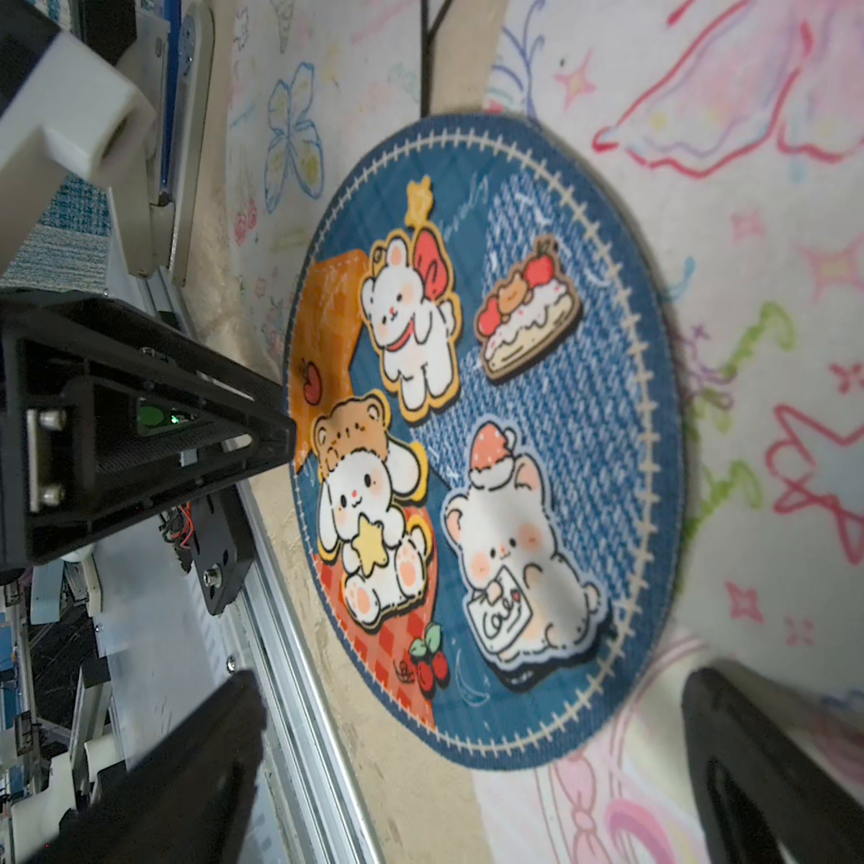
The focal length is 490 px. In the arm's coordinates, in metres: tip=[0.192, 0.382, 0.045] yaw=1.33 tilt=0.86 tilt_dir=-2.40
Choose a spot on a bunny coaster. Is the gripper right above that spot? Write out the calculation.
Bunny coaster: pixel (484, 400)
Spot straight below the gripper: (577, 644)
Offset right in the image ≈ -0.029 m
Offset up in the image ≈ 0.057 m
Image right, in the arm's axes = (cos(yaw), sin(yaw)) = (cos(1.33), sin(1.33)) = (0.238, 0.971)
Image up, in the arm's axes = (-sin(yaw), cos(yaw)) = (-0.971, 0.238)
Move = offset right × image right + offset up × image up = -0.029 × (0.238, 0.971) + 0.057 × (-0.971, 0.238) = (-0.062, -0.015) m
New position = tip + move = (0.192, 0.382) + (-0.062, -0.015) = (0.130, 0.367) m
Distance to move = √((-0.062)² + (-0.015)²) = 0.064 m
Lined up (within 0.02 m)? 0.064 ≥ 0.02, so no
